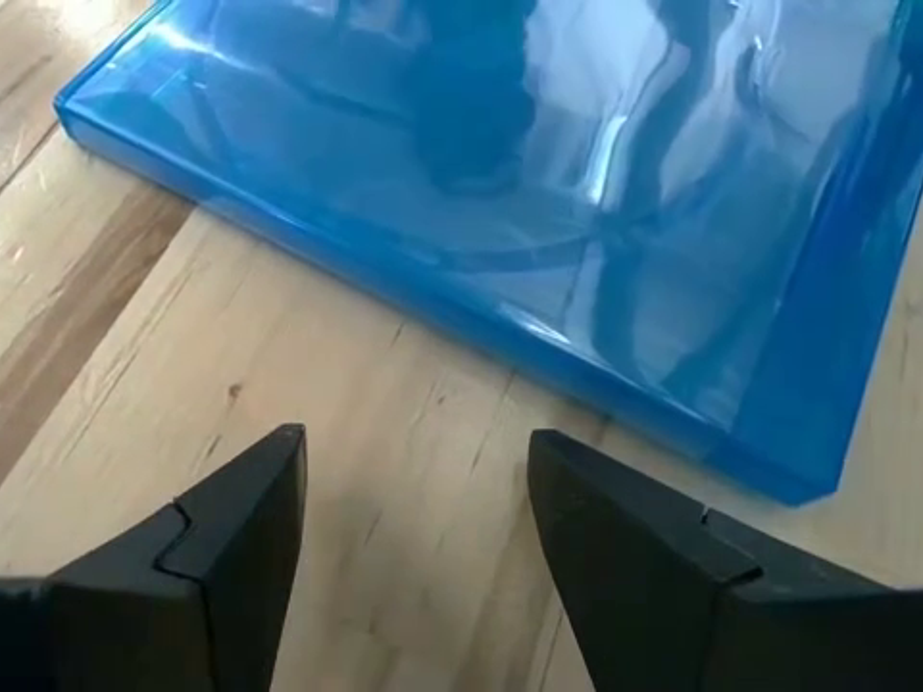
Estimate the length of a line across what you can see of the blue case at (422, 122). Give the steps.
True size ≈ 16.7 cm
Opposite edges: (124, 36), (901, 262)
Size in the image = √((901 - 124)² + (262 - 36)²) = 809 px
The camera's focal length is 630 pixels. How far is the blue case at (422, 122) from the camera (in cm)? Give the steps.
Distance from the camera = focal length · true size / size in the image = 630 · 16.7 / 809 = 13.0 cm
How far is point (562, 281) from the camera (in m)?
0.11
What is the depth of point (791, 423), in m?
0.10
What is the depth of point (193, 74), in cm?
13.5
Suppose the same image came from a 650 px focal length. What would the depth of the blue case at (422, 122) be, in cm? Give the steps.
Distance from the camera = focal length · true size / size in the image = 650 · 16.7 / 809 = 13.4 cm
